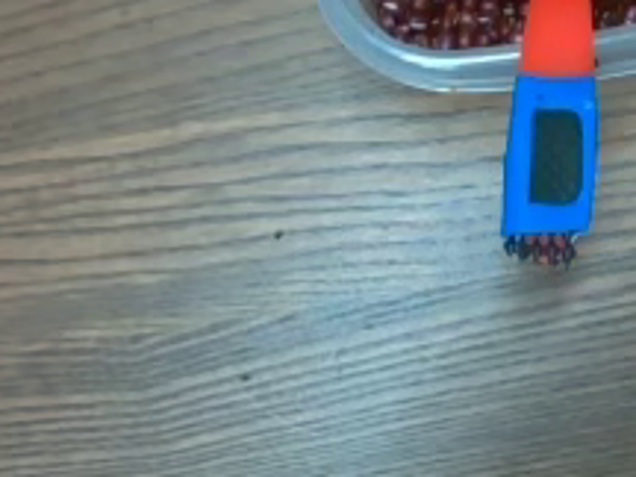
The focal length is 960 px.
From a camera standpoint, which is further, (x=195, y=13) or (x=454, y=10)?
(x=195, y=13)

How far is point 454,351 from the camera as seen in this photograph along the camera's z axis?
32.9cm

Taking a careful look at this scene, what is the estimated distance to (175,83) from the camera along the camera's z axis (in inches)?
13.97

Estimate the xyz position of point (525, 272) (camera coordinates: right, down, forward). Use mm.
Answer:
(72, 12, 327)

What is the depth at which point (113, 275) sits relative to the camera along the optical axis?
1.161 ft

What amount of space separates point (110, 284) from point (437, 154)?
126 millimetres

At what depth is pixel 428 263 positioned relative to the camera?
1.093ft

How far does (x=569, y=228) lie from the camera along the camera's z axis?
9.19 inches

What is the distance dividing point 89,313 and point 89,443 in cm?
4.5

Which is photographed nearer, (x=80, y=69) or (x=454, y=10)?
(x=454, y=10)

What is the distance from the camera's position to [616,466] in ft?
1.039

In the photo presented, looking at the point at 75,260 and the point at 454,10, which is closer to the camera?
the point at 454,10

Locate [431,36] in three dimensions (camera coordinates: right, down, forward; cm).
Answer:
(3.7, -6.5, 30.2)

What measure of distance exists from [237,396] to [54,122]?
12.1 centimetres

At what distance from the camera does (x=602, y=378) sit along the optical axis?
0.320 m

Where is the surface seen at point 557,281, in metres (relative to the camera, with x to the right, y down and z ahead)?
(0.083, 0.015, 0.325)

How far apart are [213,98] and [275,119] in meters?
0.024

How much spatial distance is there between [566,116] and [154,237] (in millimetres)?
167

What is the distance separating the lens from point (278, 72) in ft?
1.142

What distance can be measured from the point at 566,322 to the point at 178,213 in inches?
5.62

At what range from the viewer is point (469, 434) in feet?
1.072
